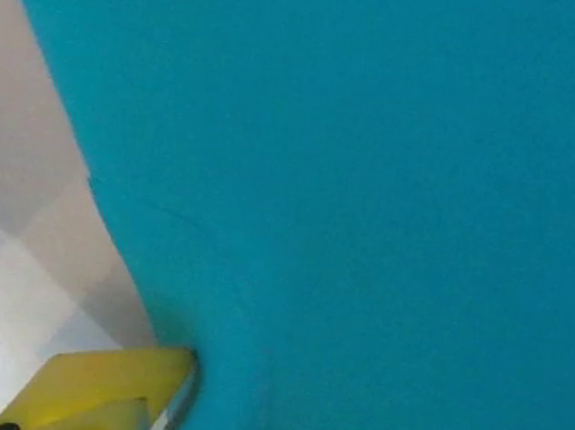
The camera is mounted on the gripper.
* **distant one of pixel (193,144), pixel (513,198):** pixel (193,144)
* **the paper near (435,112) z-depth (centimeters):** 6.8
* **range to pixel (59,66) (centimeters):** 10.9
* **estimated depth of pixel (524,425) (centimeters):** 8.0
